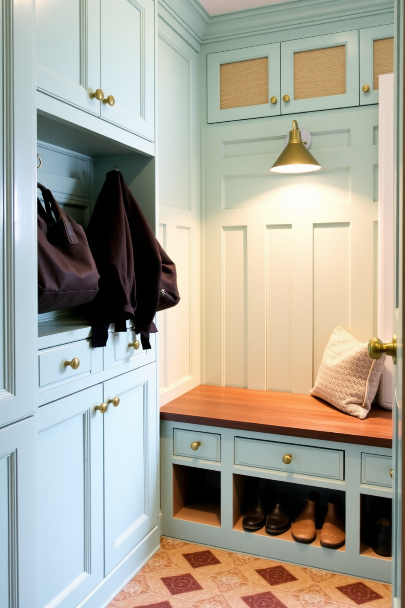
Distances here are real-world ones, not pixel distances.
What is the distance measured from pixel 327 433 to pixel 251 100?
5.62ft

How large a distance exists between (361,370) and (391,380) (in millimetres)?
166

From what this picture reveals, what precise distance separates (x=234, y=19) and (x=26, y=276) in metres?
2.04

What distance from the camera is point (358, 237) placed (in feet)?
8.23

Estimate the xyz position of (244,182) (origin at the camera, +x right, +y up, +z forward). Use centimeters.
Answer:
(22, 64, 272)

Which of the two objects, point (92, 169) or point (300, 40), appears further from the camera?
point (300, 40)

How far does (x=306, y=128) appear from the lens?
256cm

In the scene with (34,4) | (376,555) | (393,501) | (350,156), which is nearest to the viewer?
(393,501)

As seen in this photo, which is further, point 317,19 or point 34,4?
point 317,19

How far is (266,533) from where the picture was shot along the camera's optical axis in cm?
216

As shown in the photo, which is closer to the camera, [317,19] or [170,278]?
[170,278]

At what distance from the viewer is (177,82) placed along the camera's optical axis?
2529mm

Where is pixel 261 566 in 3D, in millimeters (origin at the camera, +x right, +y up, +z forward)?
(238, -1069, 2084)

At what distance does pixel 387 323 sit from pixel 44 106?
5.64 feet

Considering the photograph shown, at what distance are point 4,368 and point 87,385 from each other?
1.61 feet

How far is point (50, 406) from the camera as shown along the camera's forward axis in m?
1.47

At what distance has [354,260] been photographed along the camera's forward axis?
2523 millimetres

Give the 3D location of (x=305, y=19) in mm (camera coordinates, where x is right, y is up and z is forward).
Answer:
(508, 1407, 2531)

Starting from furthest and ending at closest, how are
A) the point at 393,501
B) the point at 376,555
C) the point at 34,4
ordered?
the point at 376,555 → the point at 34,4 → the point at 393,501

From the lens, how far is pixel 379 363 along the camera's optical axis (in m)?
2.25

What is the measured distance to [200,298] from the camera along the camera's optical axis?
2.81m

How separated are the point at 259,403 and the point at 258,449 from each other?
0.32 meters

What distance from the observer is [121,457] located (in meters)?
1.89
